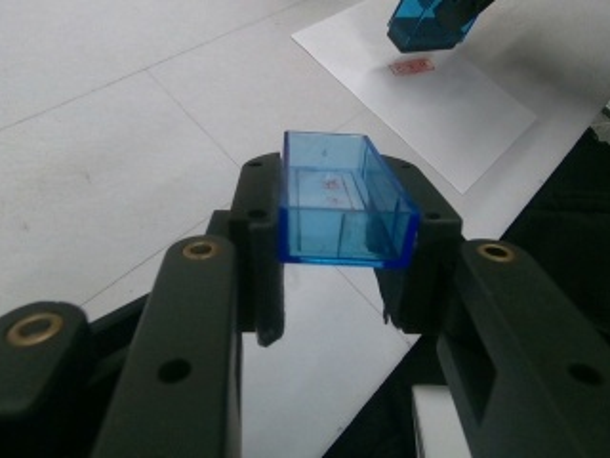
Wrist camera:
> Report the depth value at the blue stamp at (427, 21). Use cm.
The camera is 24.2 cm from the blue stamp at (427, 21).
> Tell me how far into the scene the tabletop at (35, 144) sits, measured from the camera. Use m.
About 0.187 m.
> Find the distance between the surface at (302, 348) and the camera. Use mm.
That's 178 mm.
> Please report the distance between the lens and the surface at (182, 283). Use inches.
Looks like 2.7 in.
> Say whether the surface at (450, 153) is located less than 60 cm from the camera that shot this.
Yep.
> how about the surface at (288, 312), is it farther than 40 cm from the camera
Nope.
